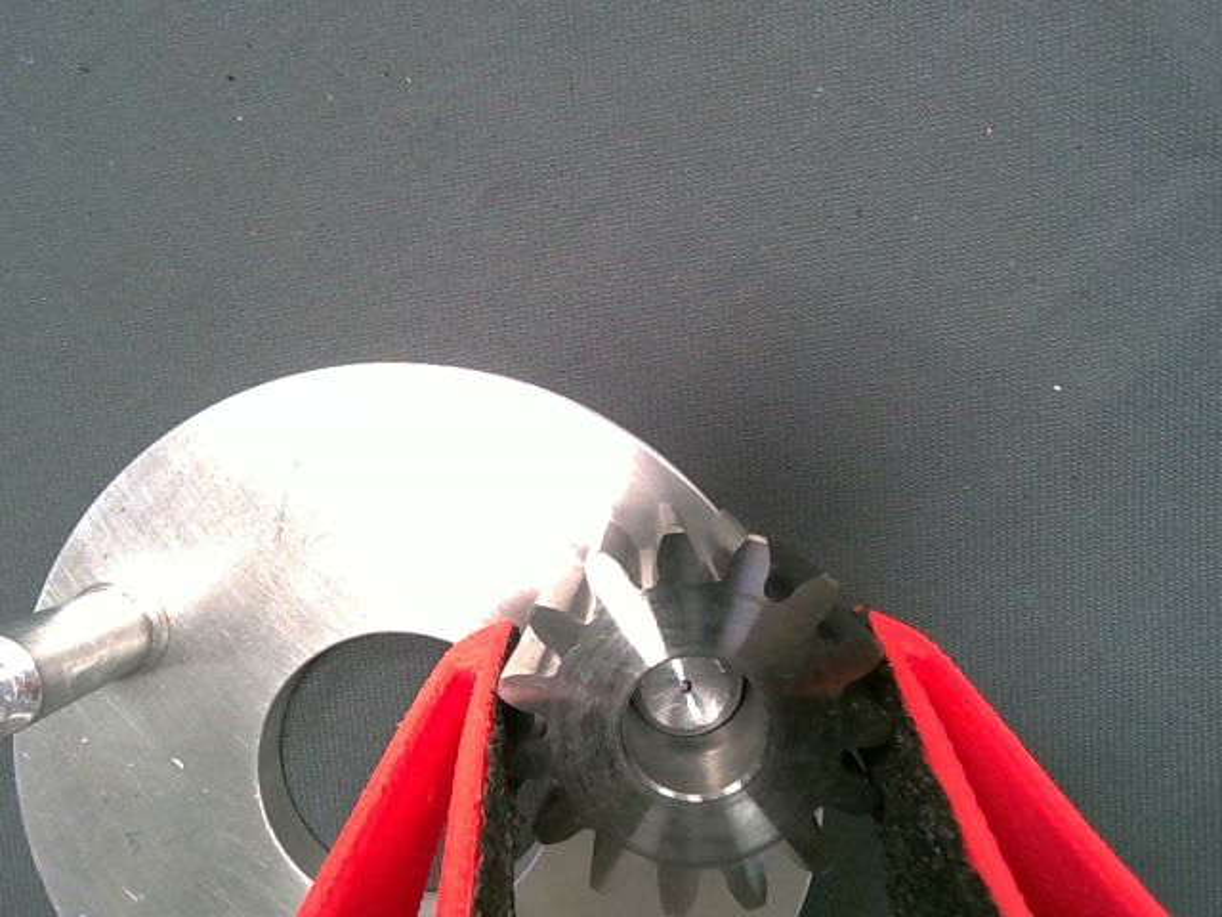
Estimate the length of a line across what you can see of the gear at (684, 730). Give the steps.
Real size: about 3.6 cm
Edge pixels: (594, 843), (804, 582)
Apparent size = sqrt((804 - 594)^2 + (843 - 582)^2) = 335 px
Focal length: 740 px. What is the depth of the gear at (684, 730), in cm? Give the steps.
Depth = focal length * real size / apparent size = 740 * 3.6 / 335 = 8.0 cm
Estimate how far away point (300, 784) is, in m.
0.124
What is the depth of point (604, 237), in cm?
11.2
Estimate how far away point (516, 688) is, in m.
0.079
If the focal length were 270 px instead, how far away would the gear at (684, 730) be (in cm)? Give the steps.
Depth = focal length * real size / apparent size = 270 * 3.6 / 335 = 2.9 cm
